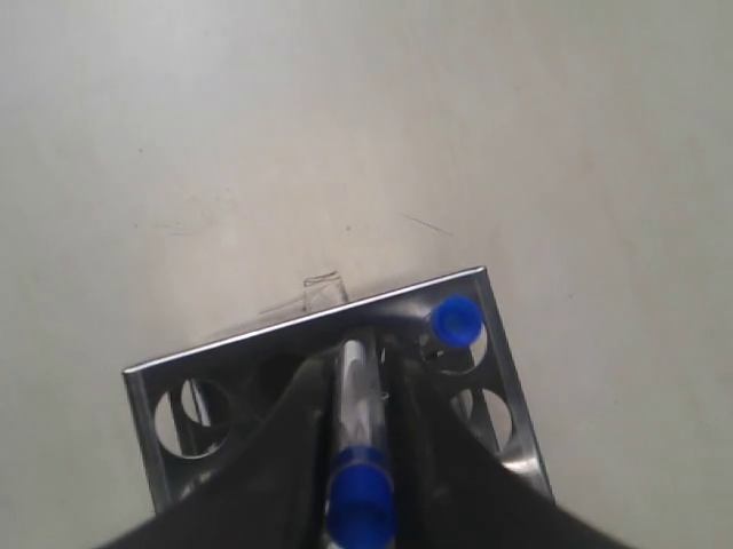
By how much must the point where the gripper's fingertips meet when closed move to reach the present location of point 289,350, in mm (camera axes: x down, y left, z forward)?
(-3, 22, 45)

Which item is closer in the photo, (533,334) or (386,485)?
(386,485)

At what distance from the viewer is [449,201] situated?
26.6 centimetres

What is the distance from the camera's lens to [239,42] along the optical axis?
26.4cm

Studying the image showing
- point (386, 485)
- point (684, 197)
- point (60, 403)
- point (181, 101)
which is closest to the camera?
point (386, 485)

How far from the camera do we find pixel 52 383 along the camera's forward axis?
235 millimetres

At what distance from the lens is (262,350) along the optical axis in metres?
0.164

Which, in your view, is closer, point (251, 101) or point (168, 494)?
point (168, 494)

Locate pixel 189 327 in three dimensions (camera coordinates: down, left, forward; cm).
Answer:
(3.3, 7.6, 24.4)

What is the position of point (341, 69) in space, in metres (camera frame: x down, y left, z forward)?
(-0.086, 0.011, 0.268)

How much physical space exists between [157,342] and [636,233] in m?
0.227

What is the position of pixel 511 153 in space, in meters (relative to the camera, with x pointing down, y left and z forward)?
(-0.047, -0.071, 0.273)

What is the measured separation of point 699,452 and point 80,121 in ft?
1.047

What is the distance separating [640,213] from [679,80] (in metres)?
0.073

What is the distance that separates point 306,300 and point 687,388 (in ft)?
0.604

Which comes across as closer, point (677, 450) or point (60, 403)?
point (60, 403)

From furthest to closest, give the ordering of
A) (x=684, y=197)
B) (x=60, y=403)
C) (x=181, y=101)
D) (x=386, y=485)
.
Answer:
(x=684, y=197) → (x=181, y=101) → (x=60, y=403) → (x=386, y=485)

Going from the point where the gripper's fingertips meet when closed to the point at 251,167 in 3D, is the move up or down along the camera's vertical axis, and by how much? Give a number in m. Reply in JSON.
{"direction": "up", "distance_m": 0.070}

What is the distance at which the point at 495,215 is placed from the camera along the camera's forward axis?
0.268 m

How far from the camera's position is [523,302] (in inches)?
10.43

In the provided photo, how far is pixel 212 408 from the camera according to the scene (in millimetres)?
165

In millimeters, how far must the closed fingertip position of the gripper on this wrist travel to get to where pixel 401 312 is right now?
54

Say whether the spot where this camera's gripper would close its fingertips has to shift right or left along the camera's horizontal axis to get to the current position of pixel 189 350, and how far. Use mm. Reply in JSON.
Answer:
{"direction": "left", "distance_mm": 50}

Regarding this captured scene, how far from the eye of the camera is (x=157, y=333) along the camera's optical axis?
0.242 m

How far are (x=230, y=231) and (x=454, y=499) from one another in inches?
7.85

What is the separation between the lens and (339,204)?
0.260 meters

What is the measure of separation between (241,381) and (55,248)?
0.130 metres
